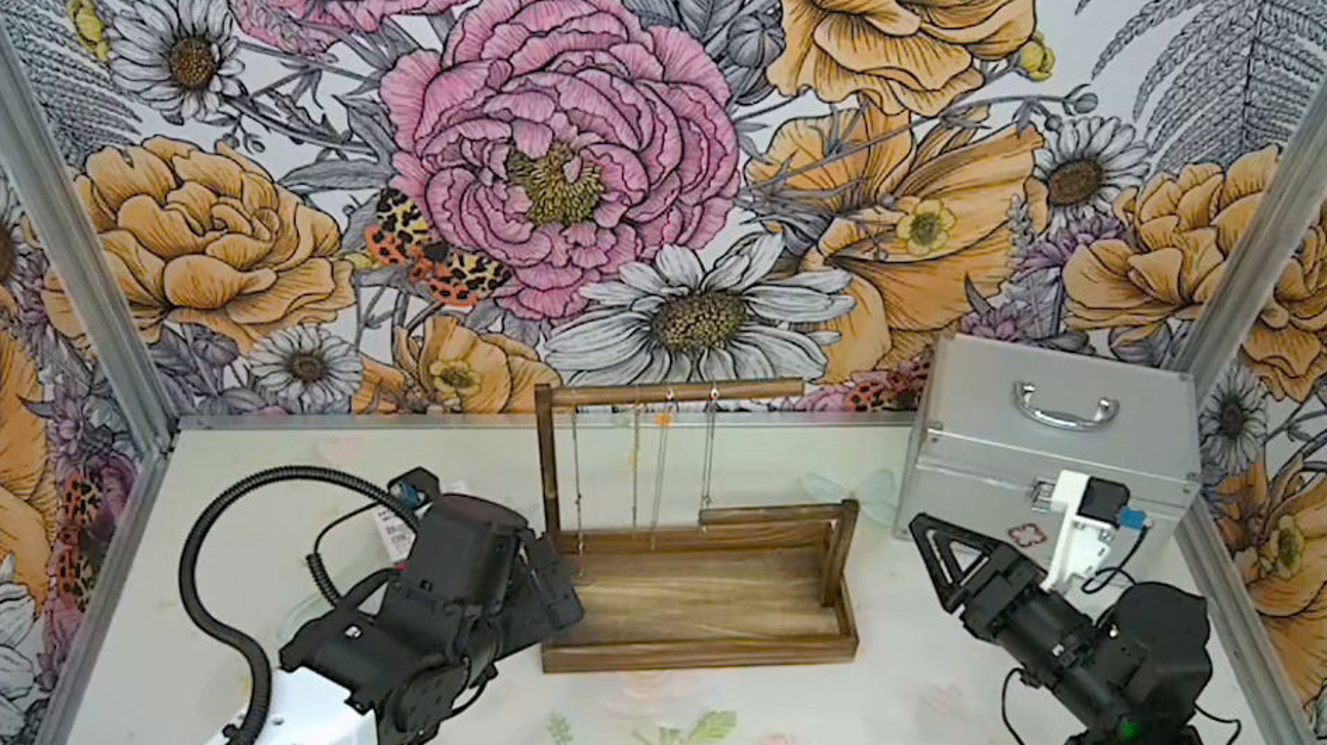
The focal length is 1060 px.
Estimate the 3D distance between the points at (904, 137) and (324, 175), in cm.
55.7
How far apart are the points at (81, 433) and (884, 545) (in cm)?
85.7
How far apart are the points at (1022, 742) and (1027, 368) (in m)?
0.442
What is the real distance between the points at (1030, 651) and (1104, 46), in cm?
55.8
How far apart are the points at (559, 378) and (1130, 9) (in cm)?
66.3
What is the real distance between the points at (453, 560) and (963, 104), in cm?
68.8
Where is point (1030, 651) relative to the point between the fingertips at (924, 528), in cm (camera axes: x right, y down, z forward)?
5.3, 8.7, -8.3
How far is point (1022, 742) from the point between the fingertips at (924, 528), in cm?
17.8
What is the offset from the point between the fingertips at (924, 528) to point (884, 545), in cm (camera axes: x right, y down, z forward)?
3.9, 2.1, 28.8
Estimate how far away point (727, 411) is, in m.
1.286
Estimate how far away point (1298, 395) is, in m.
1.055
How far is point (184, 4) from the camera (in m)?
0.910
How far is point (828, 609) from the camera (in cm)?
106.5
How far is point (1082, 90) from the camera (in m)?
0.975
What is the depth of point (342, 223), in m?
1.074
